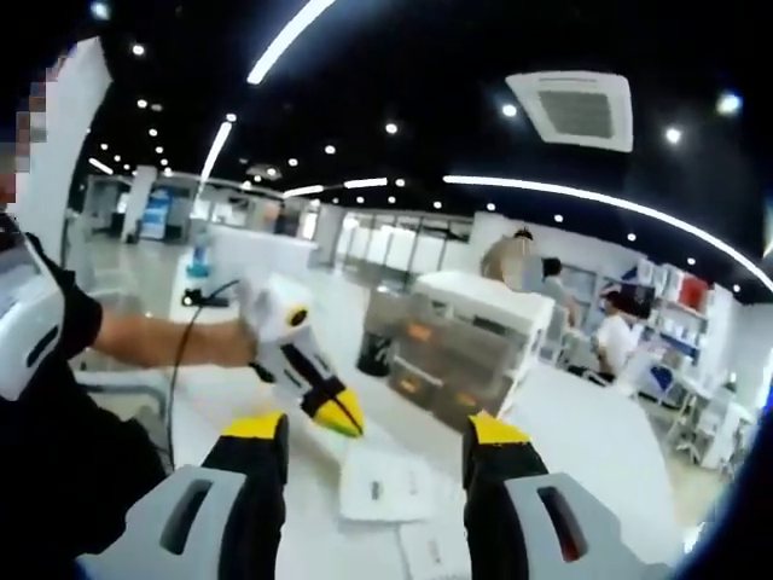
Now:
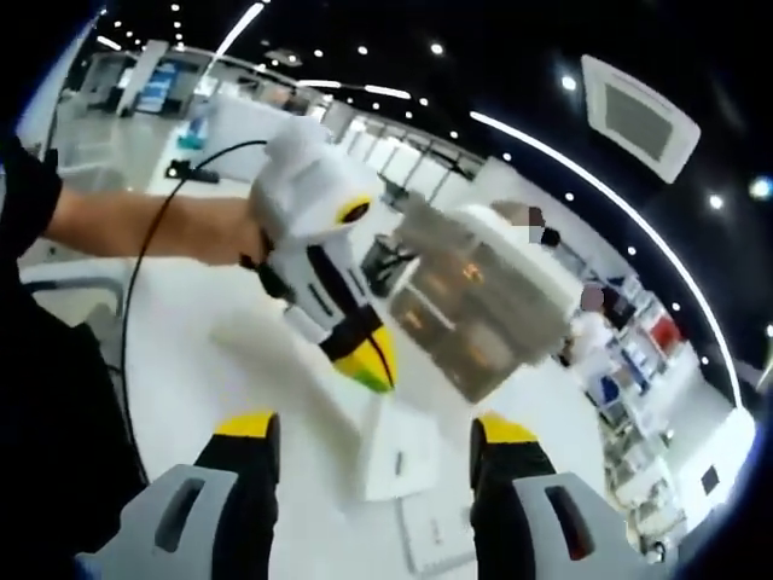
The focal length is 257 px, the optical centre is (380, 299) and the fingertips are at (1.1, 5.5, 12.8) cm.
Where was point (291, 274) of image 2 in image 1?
[270, 365]
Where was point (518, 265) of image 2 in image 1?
[477, 311]
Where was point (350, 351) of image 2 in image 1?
[316, 409]
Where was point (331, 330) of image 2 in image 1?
[303, 397]
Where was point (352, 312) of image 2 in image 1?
[318, 383]
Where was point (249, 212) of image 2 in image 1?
[240, 329]
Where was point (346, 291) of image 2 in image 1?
[313, 370]
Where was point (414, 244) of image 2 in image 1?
[389, 325]
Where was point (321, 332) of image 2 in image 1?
[297, 400]
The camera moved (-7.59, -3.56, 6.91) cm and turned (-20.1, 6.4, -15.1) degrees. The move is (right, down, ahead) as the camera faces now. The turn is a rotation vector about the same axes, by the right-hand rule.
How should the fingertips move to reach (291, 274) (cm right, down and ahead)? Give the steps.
In image 1: (270, 365)
Lens distortion: too large to triangulate
Estimated depth ≈ 15.9 cm
Right of the camera ≈ -5.7 cm
Down from the camera ≈ -1.6 cm
From the fingertips = (right, down, depth) - fingertips = (-5.7, -1.6, 15.9) - (1.1, 5.5, 12.8) = (-6.8, -7.1, 3.1) cm
Is that point where the fingertips would close? no
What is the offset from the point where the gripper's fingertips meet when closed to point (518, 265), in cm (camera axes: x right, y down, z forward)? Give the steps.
In image 1: (477, 311)
Lens distortion: too large to triangulate
Estimated depth ≈ 30.3 cm
Right of the camera ≈ 18.3 cm
Down from the camera ≈ -4.5 cm
From the fingertips = (right, down, depth) - fingertips = (18.3, -4.5, 30.3) - (1.1, 5.5, 12.8) = (17.2, -10.0, 17.5) cm
Is that point where the fingertips would close? no
